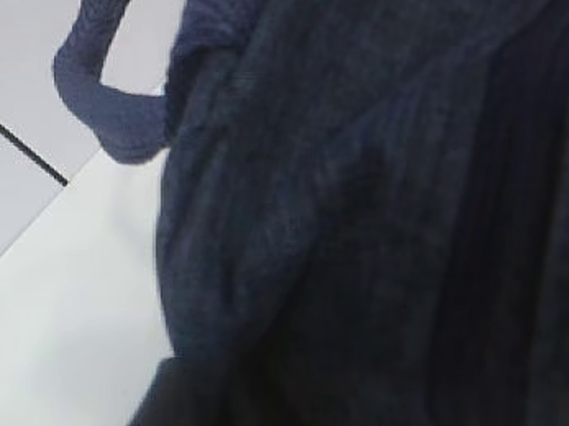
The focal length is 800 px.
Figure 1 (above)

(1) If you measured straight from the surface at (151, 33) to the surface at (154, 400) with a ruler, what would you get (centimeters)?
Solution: about 41.5 centimetres
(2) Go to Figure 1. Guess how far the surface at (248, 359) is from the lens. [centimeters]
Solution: about 11.3 centimetres
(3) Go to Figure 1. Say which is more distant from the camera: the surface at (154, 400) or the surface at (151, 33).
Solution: the surface at (151, 33)
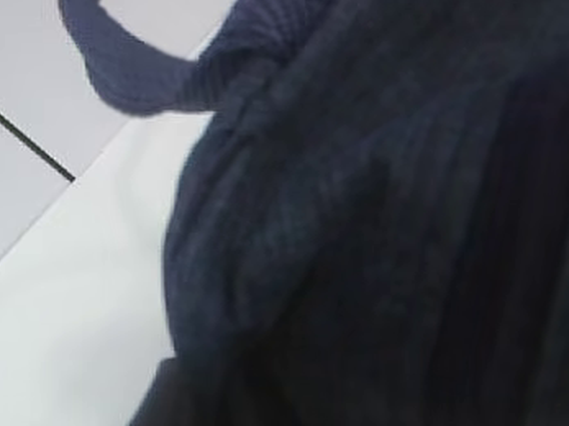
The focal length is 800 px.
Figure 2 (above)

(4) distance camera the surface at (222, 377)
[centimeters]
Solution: about 10.9 centimetres
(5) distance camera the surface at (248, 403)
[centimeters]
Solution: about 10.2 centimetres
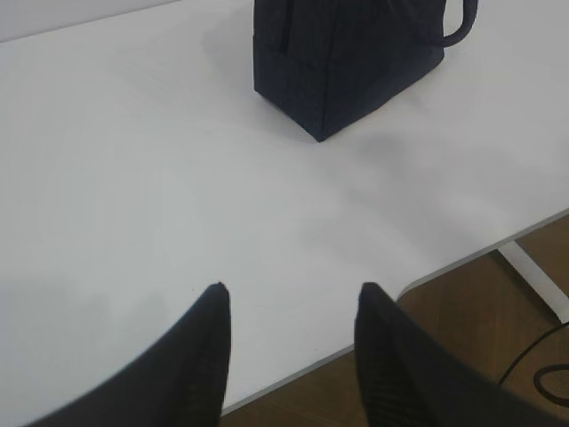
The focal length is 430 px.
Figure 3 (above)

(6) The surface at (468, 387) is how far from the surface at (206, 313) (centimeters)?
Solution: about 5.5 centimetres
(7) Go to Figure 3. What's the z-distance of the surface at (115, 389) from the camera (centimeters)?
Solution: about 7.1 centimetres
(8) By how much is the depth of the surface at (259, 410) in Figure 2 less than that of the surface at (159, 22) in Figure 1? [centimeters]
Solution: 38.9 centimetres
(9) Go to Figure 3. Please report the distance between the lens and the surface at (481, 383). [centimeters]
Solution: about 7.4 centimetres
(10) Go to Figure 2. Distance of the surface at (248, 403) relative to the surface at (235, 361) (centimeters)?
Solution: about 1.1 centimetres
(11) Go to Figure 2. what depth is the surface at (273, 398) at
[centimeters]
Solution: about 10.4 centimetres
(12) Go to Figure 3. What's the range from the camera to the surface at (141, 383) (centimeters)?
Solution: about 7.3 centimetres
